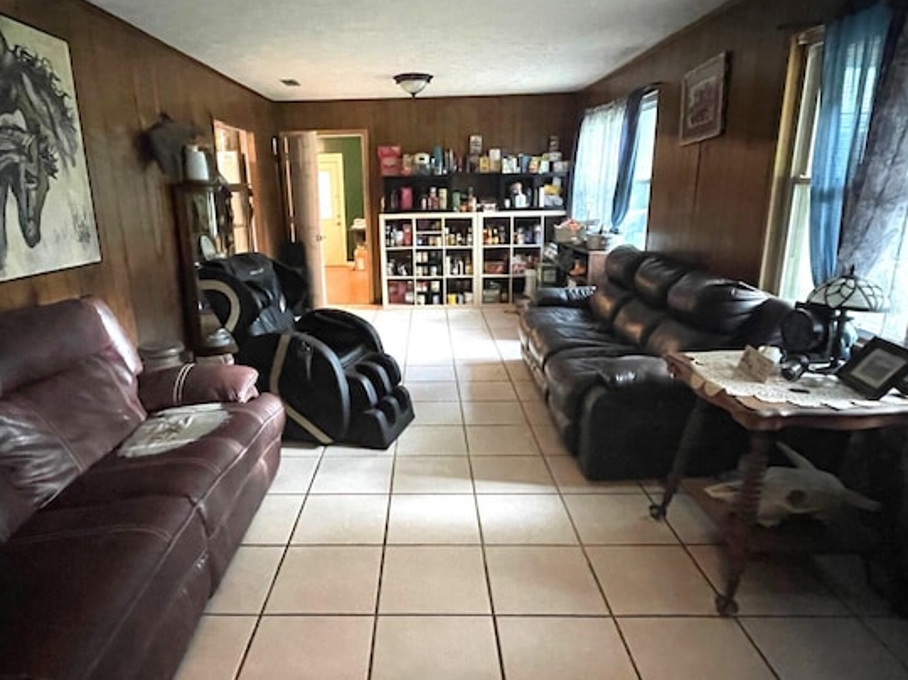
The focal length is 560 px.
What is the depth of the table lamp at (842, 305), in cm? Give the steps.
Edges: (881, 287), (827, 355)
Actual size ≈ 28.7 cm
Size in the image = √((881 − 827)² + (355 − 287)²) = 87 px
Distance = focal length × actual size / size in the image = 560 × 28.7 / 87 = 184.7 cm
